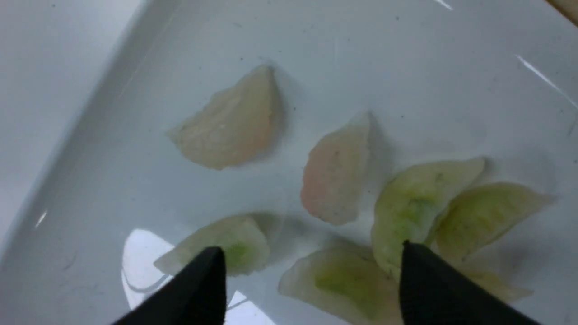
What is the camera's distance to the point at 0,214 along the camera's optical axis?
190 mm

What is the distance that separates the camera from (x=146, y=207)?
18.1cm

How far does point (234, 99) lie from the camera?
0.161m

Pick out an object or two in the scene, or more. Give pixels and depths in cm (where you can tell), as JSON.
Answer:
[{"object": "green dumpling", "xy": [343, 285]}, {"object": "plate", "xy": [406, 59], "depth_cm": 15.6}]

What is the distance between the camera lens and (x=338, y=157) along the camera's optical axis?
0.162 meters

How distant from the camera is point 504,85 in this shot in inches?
6.05

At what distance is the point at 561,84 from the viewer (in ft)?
0.489

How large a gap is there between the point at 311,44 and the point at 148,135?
77 millimetres

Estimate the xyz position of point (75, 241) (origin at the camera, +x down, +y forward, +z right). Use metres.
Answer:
(0.034, 0.186, -0.097)

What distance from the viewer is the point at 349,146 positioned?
161 millimetres

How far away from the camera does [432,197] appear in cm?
15.0

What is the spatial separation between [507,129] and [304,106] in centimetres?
7.8

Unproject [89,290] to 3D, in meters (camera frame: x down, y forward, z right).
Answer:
(0.058, 0.192, -0.093)

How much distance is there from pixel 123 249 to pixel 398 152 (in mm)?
128

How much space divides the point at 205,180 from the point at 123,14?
0.075m
